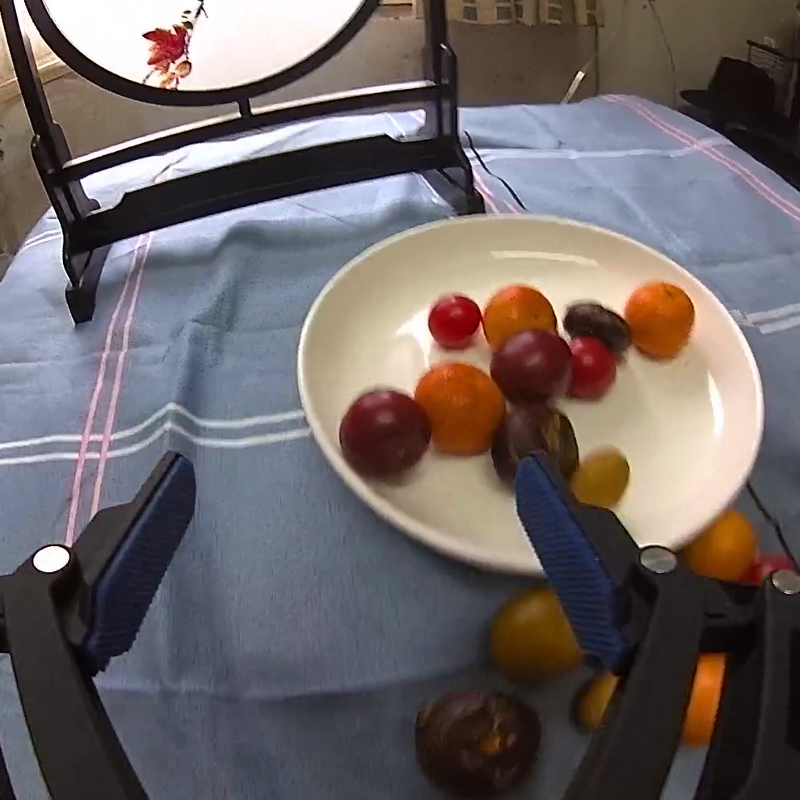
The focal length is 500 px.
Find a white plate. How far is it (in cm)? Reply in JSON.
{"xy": [354, 301], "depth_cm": 29.7}
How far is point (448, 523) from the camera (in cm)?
19.8
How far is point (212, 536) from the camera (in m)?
0.209
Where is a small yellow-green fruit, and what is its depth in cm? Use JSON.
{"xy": [600, 477], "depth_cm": 17.7}
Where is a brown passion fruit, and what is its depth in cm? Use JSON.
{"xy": [477, 742], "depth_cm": 11.7}
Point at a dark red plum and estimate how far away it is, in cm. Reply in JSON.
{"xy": [384, 432], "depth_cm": 19.8}
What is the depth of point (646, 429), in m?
0.224
